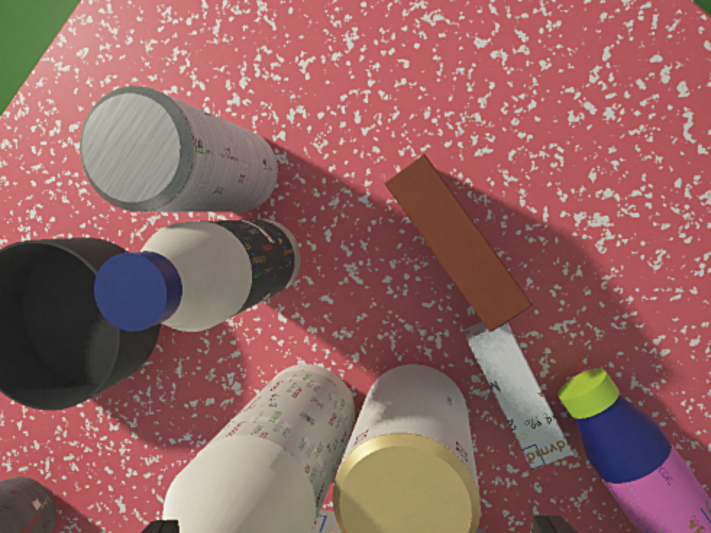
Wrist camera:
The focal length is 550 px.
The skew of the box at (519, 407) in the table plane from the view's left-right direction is 63°.
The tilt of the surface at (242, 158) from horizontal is 90°.
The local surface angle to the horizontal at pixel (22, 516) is 81°.
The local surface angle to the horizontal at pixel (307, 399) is 90°.
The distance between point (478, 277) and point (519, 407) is 3.5 inches.
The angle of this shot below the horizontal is 80°.
